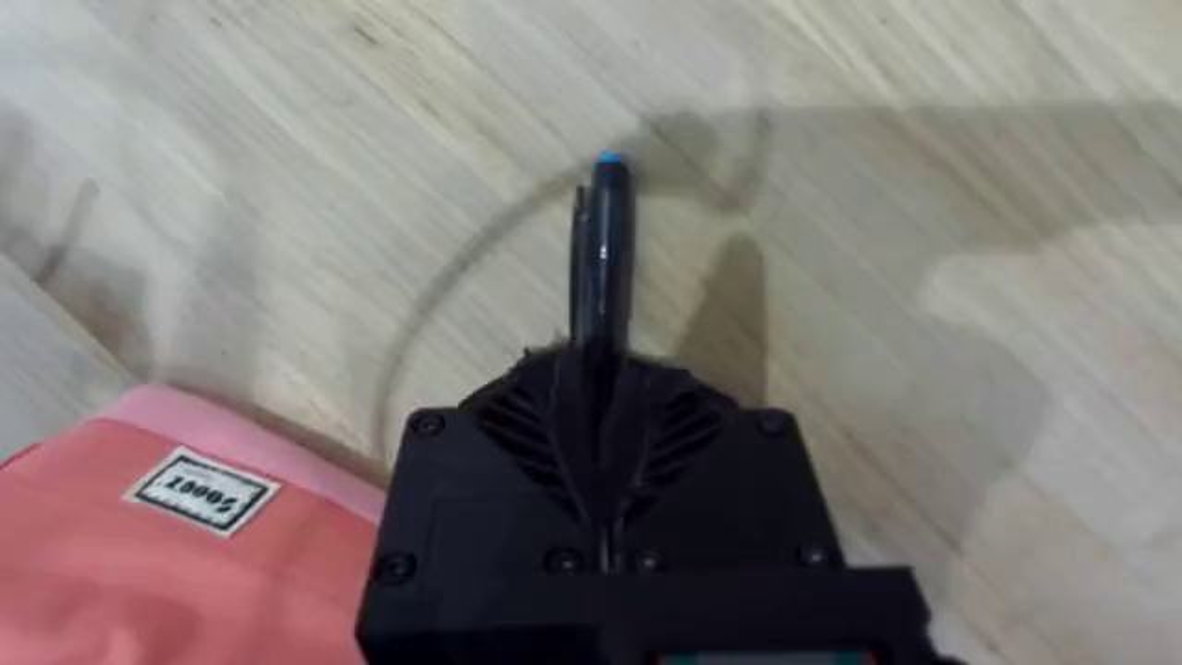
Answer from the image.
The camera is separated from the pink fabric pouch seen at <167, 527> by 18.5 cm.
